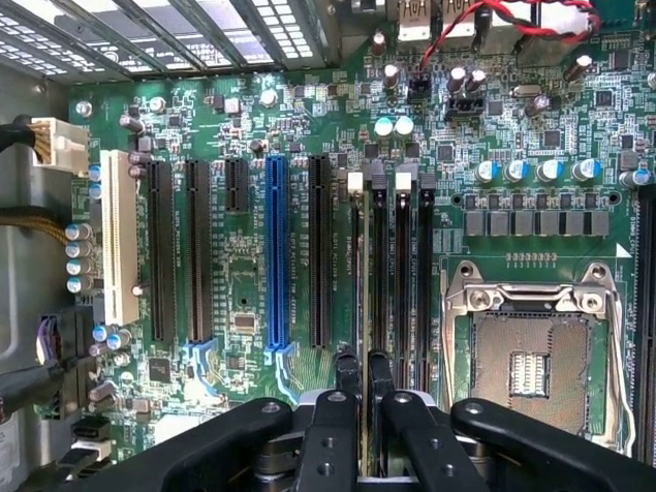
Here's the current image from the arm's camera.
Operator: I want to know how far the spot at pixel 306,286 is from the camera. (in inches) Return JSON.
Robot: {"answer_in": 8}
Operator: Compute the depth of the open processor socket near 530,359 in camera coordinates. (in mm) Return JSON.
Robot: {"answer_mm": 182}
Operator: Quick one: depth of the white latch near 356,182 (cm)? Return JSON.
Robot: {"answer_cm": 18}
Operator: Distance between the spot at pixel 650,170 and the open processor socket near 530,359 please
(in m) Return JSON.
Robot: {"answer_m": 0.10}
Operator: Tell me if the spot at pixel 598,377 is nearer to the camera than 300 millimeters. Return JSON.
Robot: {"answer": true}
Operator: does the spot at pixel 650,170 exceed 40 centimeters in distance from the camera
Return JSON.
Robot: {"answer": false}
